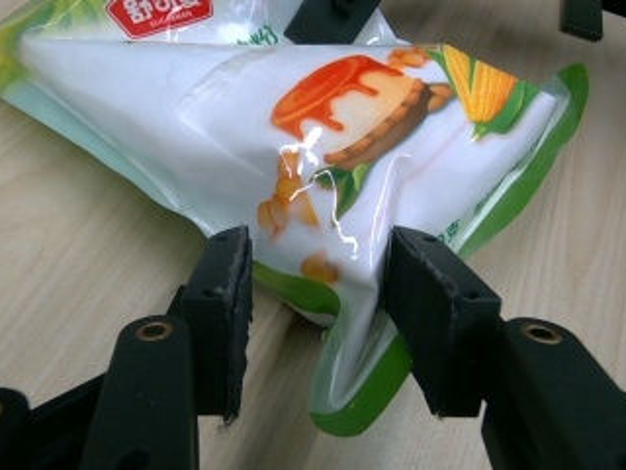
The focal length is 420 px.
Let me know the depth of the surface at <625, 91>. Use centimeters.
The estimated depth of the surface at <625, 91> from the camera is 22.0 centimeters.
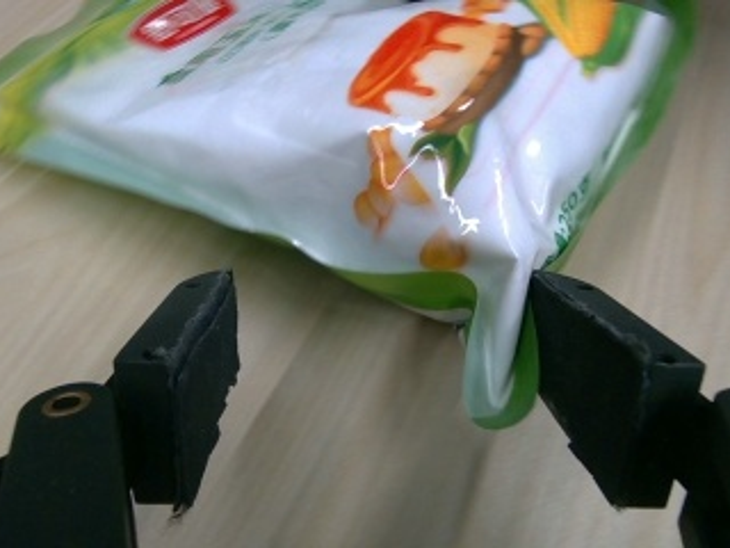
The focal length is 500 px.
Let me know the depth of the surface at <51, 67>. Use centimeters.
The estimated depth of the surface at <51, 67> from the camera is 15.0 centimeters.
